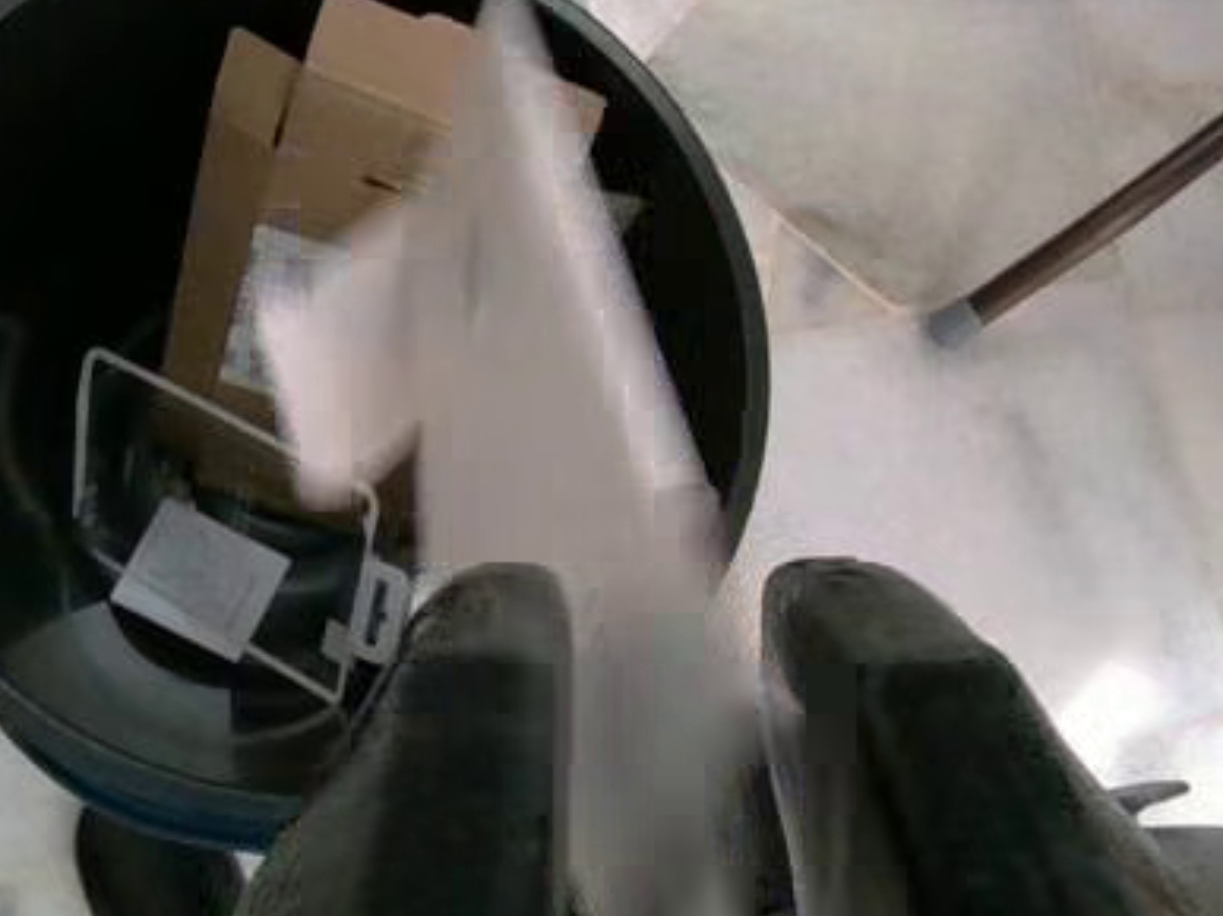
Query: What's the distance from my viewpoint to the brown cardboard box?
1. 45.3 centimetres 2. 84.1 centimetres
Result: 1. 45.3 centimetres
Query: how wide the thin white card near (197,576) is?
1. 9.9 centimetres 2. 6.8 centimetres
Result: 2. 6.8 centimetres
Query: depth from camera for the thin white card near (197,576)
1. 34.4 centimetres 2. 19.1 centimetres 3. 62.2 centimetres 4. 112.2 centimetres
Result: 3. 62.2 centimetres
